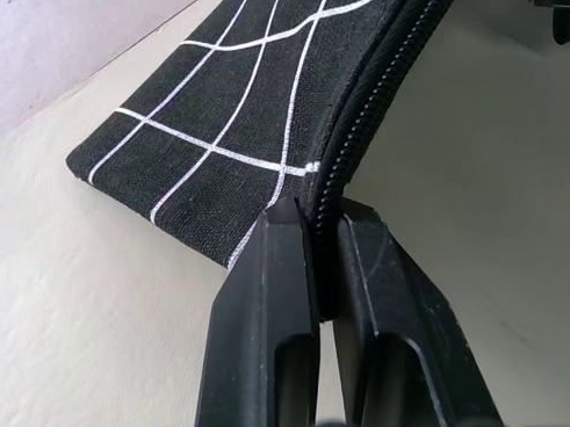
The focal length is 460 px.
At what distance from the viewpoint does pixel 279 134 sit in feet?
0.388

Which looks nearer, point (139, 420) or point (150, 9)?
point (139, 420)

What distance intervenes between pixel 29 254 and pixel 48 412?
0.174 feet

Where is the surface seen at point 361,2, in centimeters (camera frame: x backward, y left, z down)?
(-9.9, -1.7, -4.7)

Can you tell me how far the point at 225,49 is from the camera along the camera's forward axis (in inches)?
6.34

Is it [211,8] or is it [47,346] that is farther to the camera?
[211,8]

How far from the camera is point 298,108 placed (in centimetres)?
11.2

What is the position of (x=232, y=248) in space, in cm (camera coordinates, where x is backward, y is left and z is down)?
(-12.0, 1.4, 0.9)

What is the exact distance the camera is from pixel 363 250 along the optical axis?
0.073m

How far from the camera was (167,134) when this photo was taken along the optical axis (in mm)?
153

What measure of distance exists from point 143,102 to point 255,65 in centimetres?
5.3

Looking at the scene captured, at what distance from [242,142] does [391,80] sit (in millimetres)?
59

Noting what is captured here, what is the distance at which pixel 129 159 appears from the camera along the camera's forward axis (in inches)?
6.01

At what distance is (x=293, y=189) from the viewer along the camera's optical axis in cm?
10.1

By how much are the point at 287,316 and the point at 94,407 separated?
0.335 feet

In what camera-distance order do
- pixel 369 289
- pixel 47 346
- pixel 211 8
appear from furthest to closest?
pixel 211 8 → pixel 47 346 → pixel 369 289

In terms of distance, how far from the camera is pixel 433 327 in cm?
6.4

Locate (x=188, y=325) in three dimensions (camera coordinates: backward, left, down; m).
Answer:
(-0.144, 0.030, 0.035)

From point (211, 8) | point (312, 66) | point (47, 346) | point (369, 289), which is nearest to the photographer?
point (369, 289)

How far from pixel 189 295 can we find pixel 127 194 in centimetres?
4.0

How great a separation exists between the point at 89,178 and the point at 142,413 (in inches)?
3.25

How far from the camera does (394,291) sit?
0.067 m

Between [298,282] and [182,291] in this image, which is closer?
[298,282]
